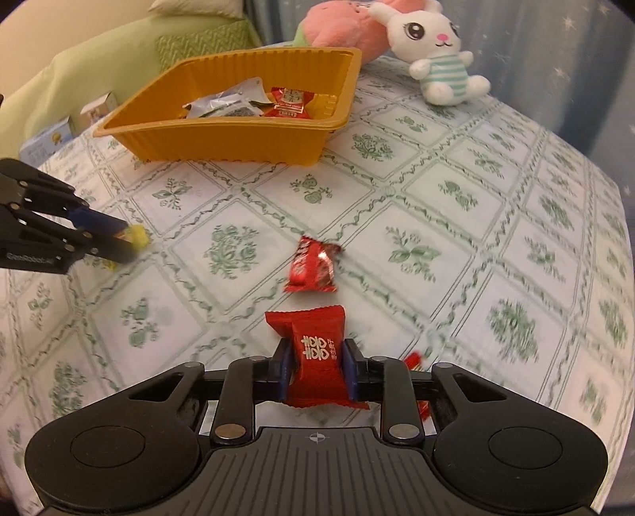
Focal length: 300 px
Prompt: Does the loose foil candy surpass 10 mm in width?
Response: yes

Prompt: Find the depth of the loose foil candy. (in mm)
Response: 186 mm

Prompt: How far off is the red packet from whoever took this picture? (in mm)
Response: 125 mm

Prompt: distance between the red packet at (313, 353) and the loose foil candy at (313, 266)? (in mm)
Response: 72 mm

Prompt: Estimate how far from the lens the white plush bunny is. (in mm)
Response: 297 mm

